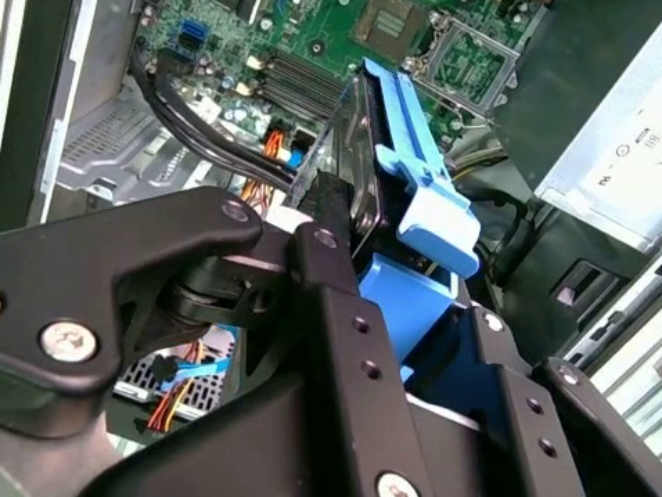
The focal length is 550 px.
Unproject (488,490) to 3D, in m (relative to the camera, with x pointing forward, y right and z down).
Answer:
(0.080, 0.023, 0.036)

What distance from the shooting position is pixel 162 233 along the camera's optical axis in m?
0.092

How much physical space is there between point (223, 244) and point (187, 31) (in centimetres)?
33.4

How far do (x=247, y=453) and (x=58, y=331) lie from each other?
27 millimetres

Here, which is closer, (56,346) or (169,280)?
(56,346)

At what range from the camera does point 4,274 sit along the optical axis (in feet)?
0.229

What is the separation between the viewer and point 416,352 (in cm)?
13.2

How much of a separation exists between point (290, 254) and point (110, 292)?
0.041 metres

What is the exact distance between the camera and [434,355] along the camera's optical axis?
0.126m

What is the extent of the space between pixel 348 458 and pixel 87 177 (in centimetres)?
29.3

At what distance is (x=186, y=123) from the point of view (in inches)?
14.13

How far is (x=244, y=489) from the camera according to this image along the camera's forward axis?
0.205 feet

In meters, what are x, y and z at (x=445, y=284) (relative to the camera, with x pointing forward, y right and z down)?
(0.134, 0.028, 0.009)

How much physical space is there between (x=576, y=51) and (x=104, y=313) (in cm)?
32.2

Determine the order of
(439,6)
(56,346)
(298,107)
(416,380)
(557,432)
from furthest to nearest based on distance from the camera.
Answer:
1. (298,107)
2. (439,6)
3. (416,380)
4. (557,432)
5. (56,346)

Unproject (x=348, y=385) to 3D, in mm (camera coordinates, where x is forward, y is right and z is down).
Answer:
(75, 2, 19)

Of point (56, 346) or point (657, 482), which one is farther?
point (657, 482)

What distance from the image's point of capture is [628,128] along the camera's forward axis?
0.273m

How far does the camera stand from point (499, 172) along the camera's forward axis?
44.3 centimetres

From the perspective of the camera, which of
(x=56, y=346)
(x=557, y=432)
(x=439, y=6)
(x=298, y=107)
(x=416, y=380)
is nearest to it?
(x=56, y=346)

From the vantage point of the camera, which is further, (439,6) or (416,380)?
(439,6)

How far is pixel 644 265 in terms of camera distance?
0.311 metres

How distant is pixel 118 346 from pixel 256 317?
40 millimetres
